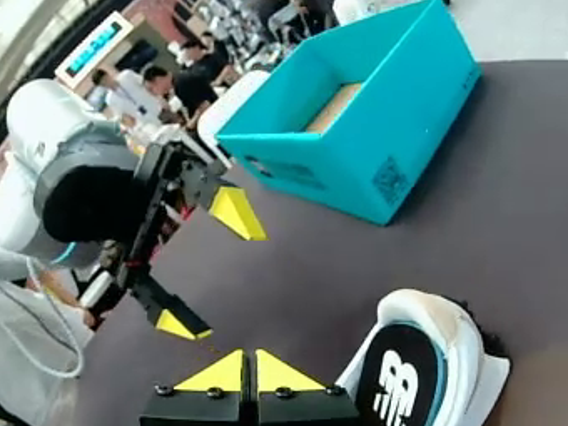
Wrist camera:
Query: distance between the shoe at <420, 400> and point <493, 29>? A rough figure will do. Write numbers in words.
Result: Two hundred fifty-eight centimetres.
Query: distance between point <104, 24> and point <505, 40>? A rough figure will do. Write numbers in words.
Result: Six hundred eighty-four centimetres.
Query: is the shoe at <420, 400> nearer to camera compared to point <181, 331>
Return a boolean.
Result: True
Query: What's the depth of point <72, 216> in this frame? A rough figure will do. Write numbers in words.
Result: Twenty-three centimetres.
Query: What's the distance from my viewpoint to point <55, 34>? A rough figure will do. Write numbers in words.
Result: Five hundred twenty-eight centimetres.
